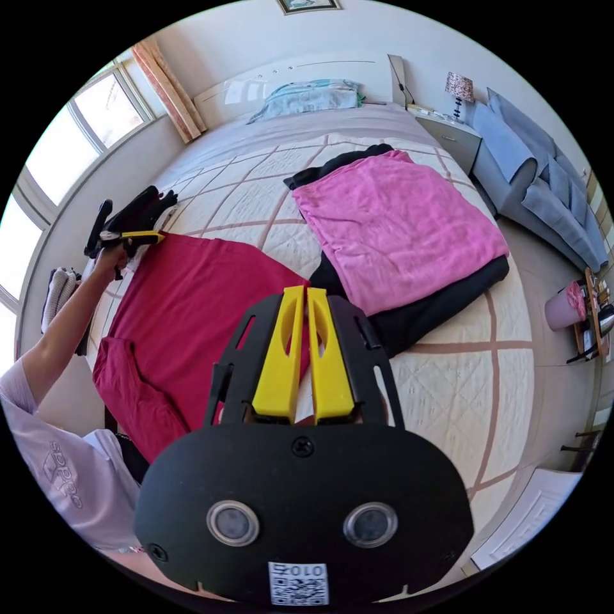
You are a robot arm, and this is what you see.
Point <362, 448> closer than 0.03 metres to the lens? Return JSON.
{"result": false}
Between point <338, 203> and point <362, 448>, how far is it (m)? Return JSON.
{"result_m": 0.309}
Estimate the camera's range to point <252, 370>. Give it in m. Return JSON.
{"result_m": 0.071}
point <250, 156> or point <181, 290> nearer to camera
Return JSON.
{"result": "point <181, 290>"}
Looking at this photo, is point <234, 164> or point <338, 203> farther from where the picture was taken? Return JSON.
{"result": "point <234, 164>"}
Camera distance of point <289, 264> (m)? Return JSON.
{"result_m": 0.271}
How far do you reckon point <289, 264> is from point <250, 156> (m)? Return JSON.
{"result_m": 0.587}
